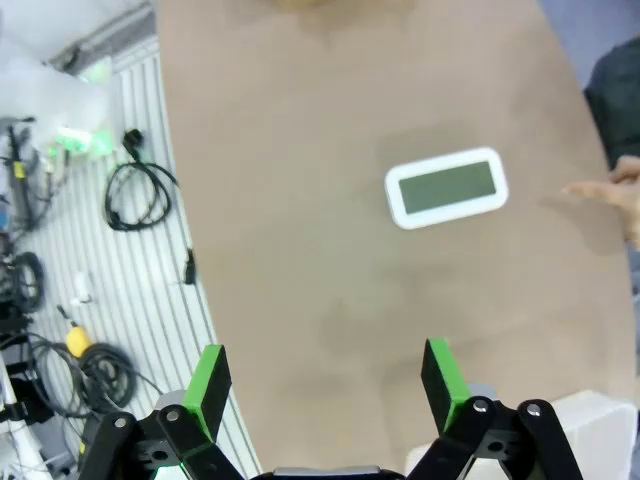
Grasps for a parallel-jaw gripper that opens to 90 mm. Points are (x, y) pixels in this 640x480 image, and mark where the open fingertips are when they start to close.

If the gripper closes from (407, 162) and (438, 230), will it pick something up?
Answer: Yes

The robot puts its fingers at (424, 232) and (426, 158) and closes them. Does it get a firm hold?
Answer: Yes

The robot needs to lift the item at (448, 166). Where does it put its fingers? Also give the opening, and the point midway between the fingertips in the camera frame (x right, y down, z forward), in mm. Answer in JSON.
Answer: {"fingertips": [[433, 155], [453, 227]], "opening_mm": 90, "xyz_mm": [147, -67, 413]}

